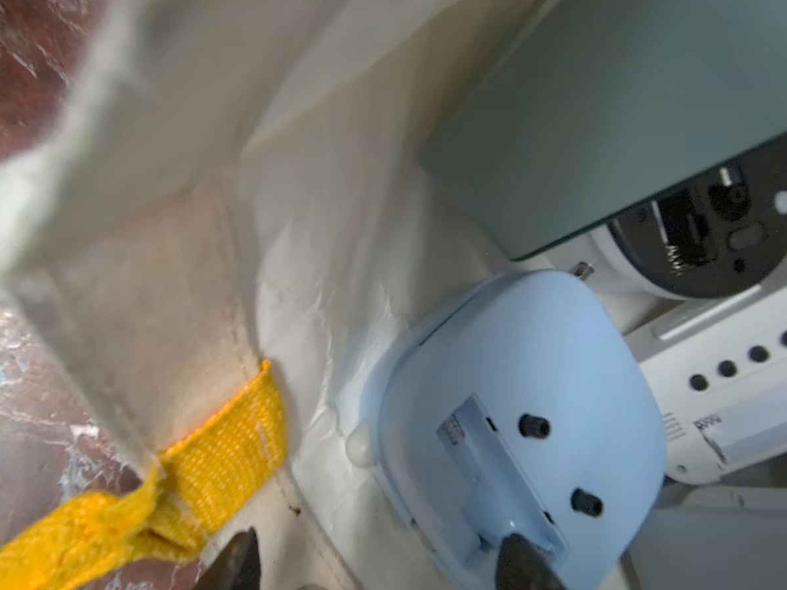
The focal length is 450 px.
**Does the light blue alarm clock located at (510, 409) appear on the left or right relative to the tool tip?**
right

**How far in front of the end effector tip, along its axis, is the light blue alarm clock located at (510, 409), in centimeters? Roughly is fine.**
4 centimeters

